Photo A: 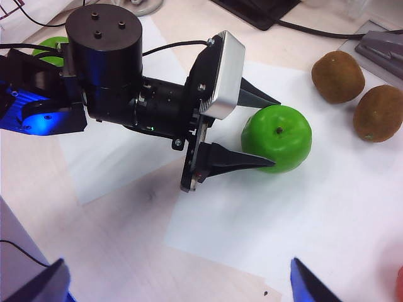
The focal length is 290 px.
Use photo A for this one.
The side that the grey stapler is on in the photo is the right.
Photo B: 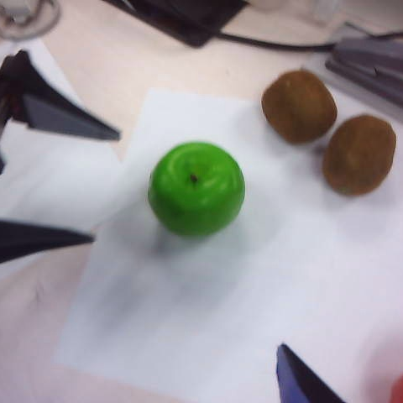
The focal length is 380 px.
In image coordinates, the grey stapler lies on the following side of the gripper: right.
